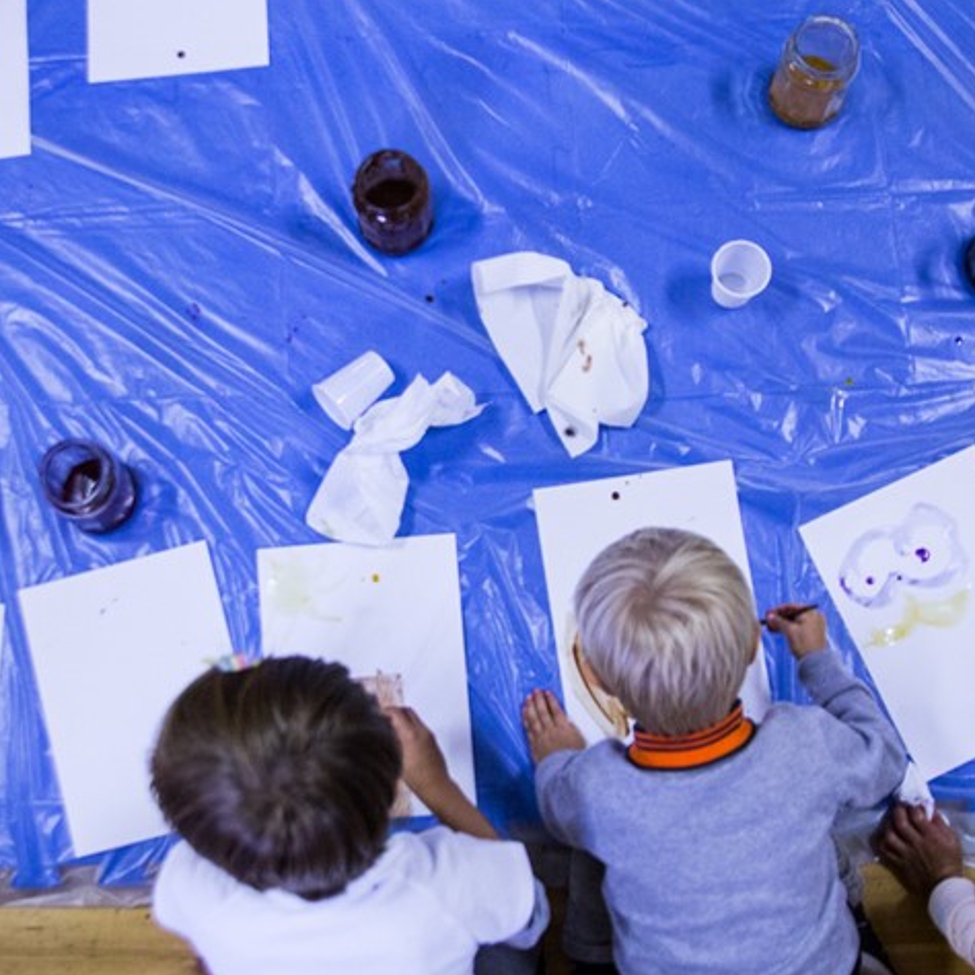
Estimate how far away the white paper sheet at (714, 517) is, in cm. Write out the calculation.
Edge pixels: (582, 481), (623, 737)
Physical size ≈ 29.0 cm
Apparent size = sqrt((623 - 582)^2 + (737 - 481)^2) = 259 px
Focal length ≈ 1040 px
Depth = focal length * physical size / apparent size = 1040 * 29.0 / 259 = 116.4 cm
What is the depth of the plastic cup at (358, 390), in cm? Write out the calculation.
Edge pixels: (325, 414), (383, 357)
Physical size ≈ 9.4 cm
Apparent size = sqrt((383 - 325)^2 + (414 - 357)^2) = 81 px
Depth = focal length * physical size / apparent size = 1040 * 9.4 / 81 = 120.7 cm
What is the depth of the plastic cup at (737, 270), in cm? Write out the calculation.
Edge pixels: (740, 239), (740, 307)
Physical size ≈ 7.7 cm
Apparent size = 307 - 239 = 68 px
Depth = focal length * physical size / apparent size = 1040 * 7.7 / 68 = 117.8 cm
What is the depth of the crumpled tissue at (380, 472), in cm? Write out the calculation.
Edge pixels: (451, 373), (335, 542)
Physical size ≈ 23.1 cm
Apparent size = sqrt((451 - 335)^2 + (542 - 373)^2) = 205 px
Depth = focal length * physical size / apparent size = 1040 * 23.1 / 205 = 117.2 cm
